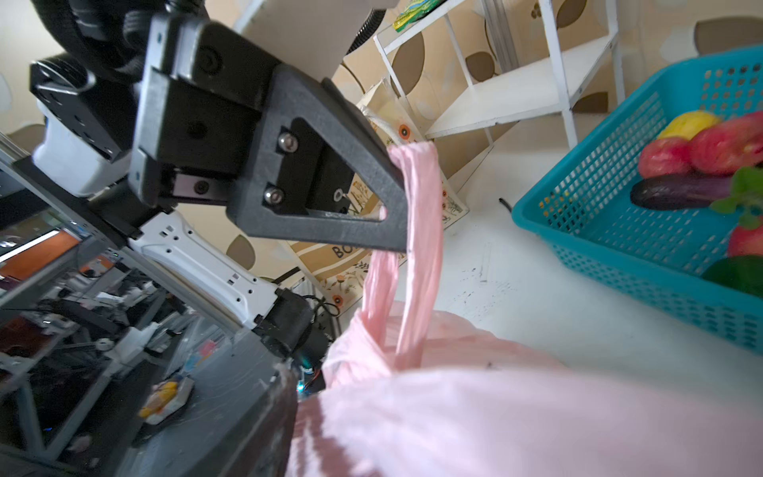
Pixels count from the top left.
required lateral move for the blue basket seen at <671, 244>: Right
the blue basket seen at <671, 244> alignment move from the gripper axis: 340 millimeters right; 69 millimeters down
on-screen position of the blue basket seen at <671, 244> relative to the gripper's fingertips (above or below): Above
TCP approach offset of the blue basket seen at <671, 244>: 215 millimeters
